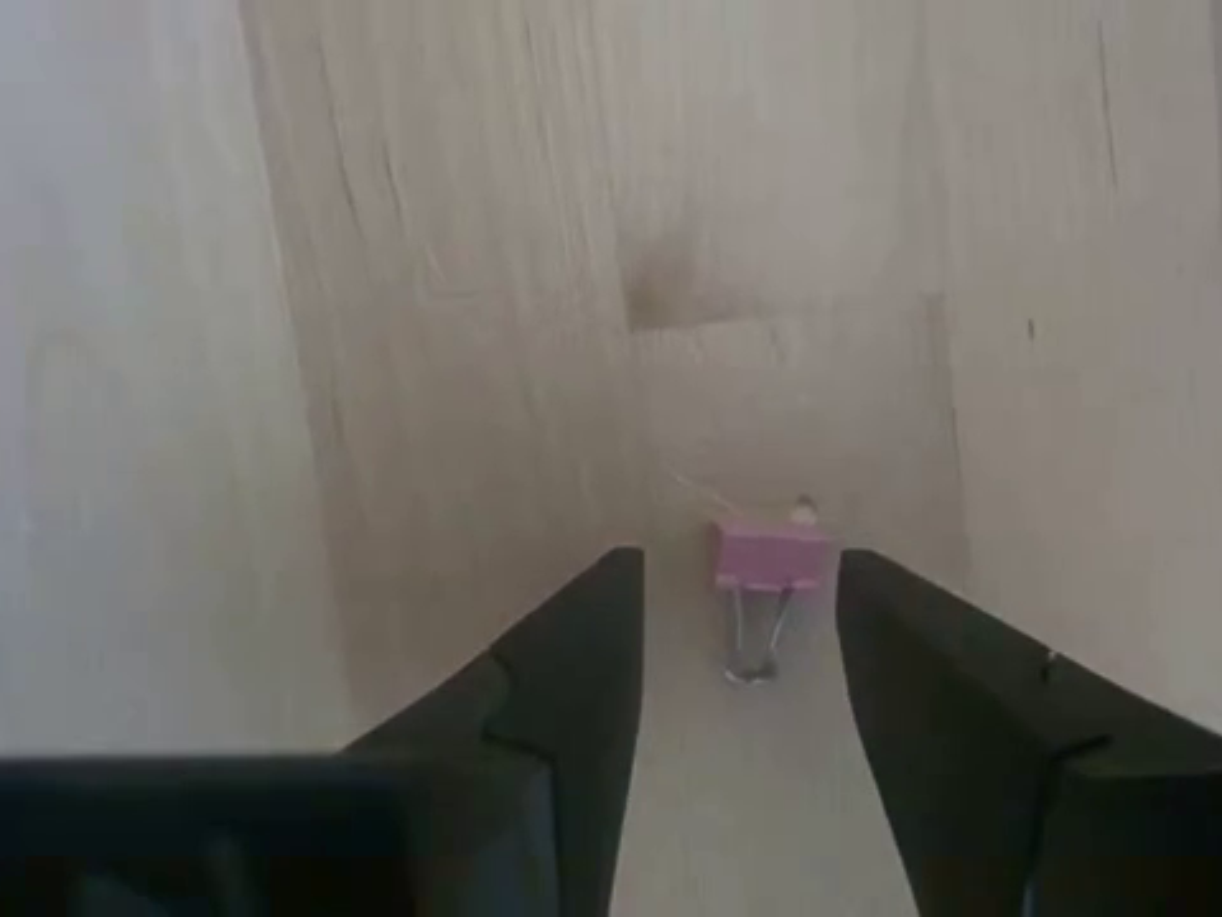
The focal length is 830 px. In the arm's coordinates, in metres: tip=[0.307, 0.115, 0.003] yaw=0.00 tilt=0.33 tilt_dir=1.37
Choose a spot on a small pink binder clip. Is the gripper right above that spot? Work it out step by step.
Small pink binder clip: at (770, 561)
Going straight down, the gripper lands at: (737, 579)
Error right in the picture ≈ 0.005 m
Error up in the picture ≈ 0.003 m
Picture right, in the arm's axes = (cos(yaw), sin(yaw)) = (cos(0.00), sin(0.00)) = (1.000, 0.000)
Picture up, in the arm's axes = (-sin(yaw), cos(yaw)) = (0.000, 1.000)
Move = error right × picture right + error up × picture up = 0.005 × (1.000, 0.000) + 0.003 × (0.000, 1.000) = (0.005, 0.003) m
New position = tip + move = (0.307, 0.115) + (0.005, 0.003) = (0.312, 0.118) m
Length of the move = √(0.005² + 0.003²) = 0.006 m
Lined up (within 0.02 m)? 0.006 < 0.02, so yes
